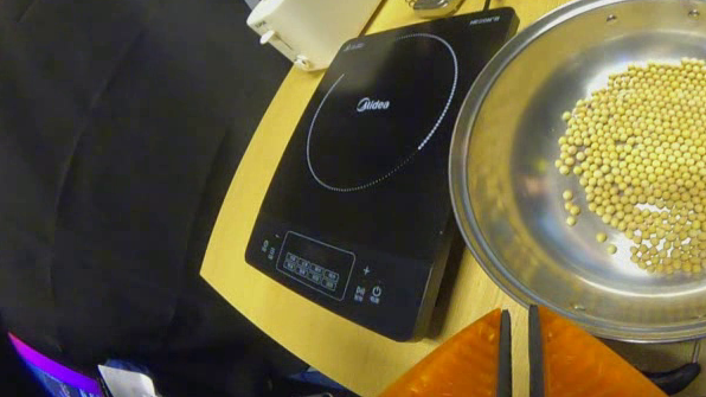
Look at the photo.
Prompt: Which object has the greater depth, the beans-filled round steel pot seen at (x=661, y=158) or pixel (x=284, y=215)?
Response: pixel (x=284, y=215)

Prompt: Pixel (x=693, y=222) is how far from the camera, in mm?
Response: 163

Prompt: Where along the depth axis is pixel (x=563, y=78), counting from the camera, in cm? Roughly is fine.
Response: 24

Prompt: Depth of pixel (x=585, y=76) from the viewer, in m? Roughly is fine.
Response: 0.24

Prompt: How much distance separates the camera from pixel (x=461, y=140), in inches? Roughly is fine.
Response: 10

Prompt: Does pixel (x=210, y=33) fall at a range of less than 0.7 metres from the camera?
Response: no

